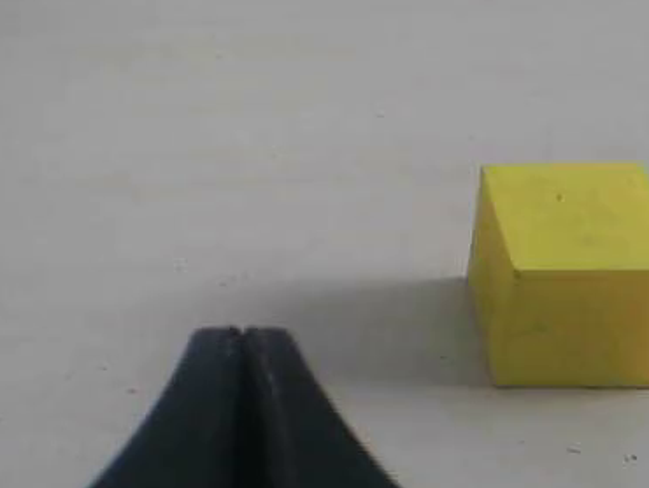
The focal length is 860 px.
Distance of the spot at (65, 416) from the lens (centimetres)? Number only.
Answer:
32.7
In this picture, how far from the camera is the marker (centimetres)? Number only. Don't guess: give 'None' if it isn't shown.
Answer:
None
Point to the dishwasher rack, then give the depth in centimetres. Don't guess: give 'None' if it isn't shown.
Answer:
None
